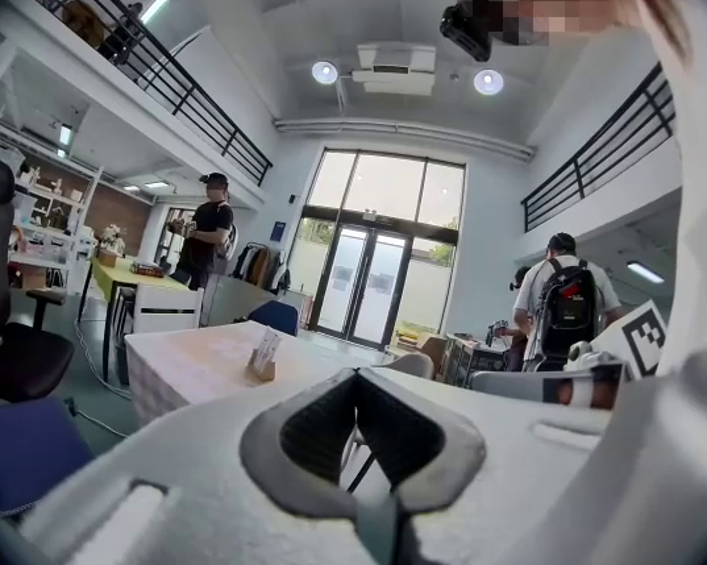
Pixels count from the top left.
Taking the surface at x=478, y=244 as the closer one, how much farther is the surface at x=323, y=115? A rough figure will do. Write numbers in words.
two feet
how far the surface at x=453, y=314 from the surface at x=323, y=115
A rough figure will do. Write numbers in words.
eighteen feet
Tell me how far into the scene the surface at x=333, y=157 sits, measured from the camera. A rough figure will do. Write numbers in words.
fifteen feet
Camera distance of the surface at x=414, y=273? A rough figure will do. Write numbers in words.
thirteen feet
Is it the surface at x=453, y=314 or the surface at x=340, y=296 that's farther from the camera?
the surface at x=340, y=296
I want to know how far the surface at x=315, y=286 is from the camera. A rough figure will do. Write numbers in words.
fourteen feet
